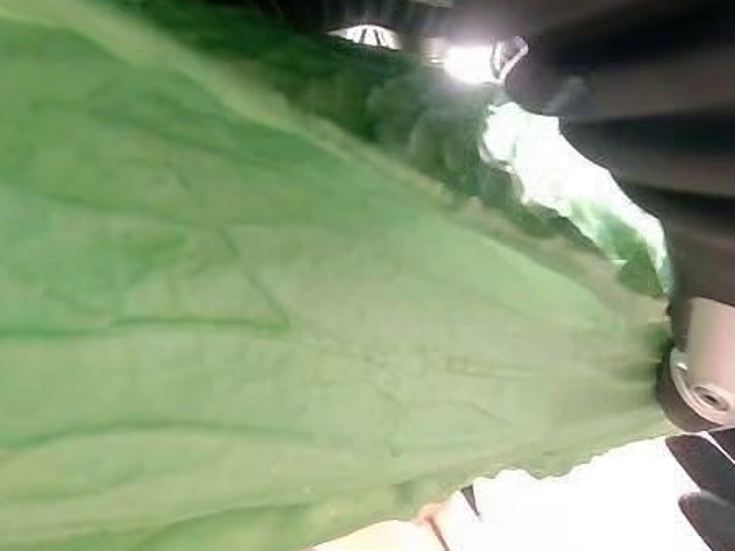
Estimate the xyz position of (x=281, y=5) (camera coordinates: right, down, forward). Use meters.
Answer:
(-0.013, -0.040, 0.079)

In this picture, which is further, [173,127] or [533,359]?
[533,359]

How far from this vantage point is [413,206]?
8.7cm

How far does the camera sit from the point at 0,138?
0.057m

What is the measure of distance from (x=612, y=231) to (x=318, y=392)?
6.5cm

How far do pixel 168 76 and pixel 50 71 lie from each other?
14mm

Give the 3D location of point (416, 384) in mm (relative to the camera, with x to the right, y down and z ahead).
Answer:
(9, 20, 94)

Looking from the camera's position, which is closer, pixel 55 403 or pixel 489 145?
pixel 55 403

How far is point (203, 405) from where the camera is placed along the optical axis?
0.080 m

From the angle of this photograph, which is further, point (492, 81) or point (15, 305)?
point (492, 81)

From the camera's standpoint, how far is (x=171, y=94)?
0.232 feet

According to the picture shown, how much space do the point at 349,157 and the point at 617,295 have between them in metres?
0.058

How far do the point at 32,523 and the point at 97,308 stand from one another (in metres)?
0.030

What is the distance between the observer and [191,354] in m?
0.078

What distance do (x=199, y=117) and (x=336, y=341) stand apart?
1.58 inches

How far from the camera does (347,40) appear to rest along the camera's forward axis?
84mm

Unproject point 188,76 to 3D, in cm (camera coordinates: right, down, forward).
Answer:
(-2.4, -2.7, 7.1)

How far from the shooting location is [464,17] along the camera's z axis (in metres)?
0.062

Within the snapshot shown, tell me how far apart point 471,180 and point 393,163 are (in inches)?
0.60

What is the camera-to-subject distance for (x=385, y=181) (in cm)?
8.4

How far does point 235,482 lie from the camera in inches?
3.31
